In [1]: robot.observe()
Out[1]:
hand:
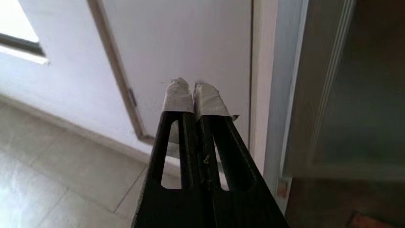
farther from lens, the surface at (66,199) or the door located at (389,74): The surface at (66,199)
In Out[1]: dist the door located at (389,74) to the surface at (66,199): 58.0 in
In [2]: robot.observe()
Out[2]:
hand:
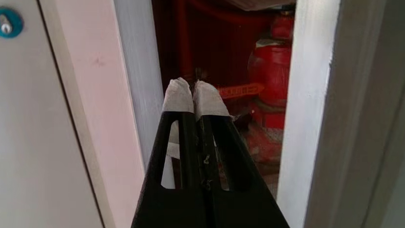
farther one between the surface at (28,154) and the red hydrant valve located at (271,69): The surface at (28,154)
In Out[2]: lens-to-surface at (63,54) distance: 20.7 in
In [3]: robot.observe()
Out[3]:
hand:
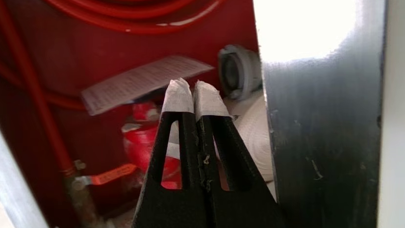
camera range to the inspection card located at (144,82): 19.4 in
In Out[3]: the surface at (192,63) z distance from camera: 20.9 in
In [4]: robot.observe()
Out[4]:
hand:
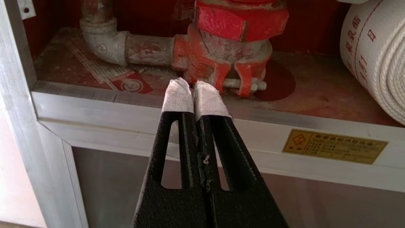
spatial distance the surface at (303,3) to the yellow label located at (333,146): 7.2 in
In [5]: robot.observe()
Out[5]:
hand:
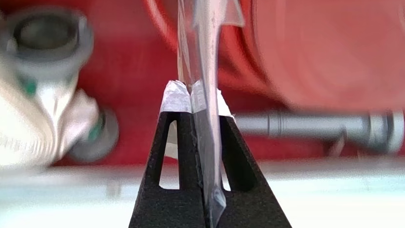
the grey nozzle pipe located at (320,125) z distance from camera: 20.5 in
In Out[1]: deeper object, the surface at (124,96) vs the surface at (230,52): The surface at (124,96)
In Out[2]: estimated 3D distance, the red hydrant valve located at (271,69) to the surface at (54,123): 15.8 in
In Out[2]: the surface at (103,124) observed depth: 22.6 in
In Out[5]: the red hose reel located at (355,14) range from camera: 10.1 in
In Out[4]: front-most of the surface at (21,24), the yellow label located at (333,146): The surface at (21,24)
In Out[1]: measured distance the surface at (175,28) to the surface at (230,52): 7.1 in
